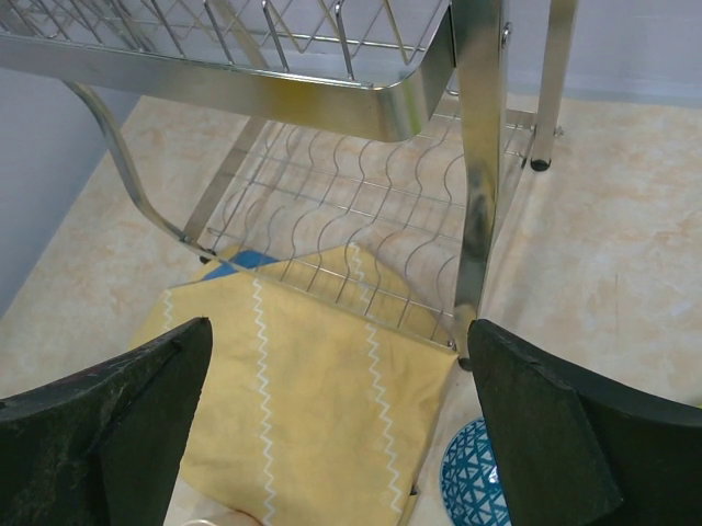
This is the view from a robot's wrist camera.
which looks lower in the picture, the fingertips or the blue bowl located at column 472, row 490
the blue bowl located at column 472, row 490
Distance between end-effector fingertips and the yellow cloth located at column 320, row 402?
~34.9 cm
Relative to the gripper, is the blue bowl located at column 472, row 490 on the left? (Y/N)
N
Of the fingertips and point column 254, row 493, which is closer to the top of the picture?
the fingertips
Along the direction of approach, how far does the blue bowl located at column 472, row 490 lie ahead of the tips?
~1.1 cm
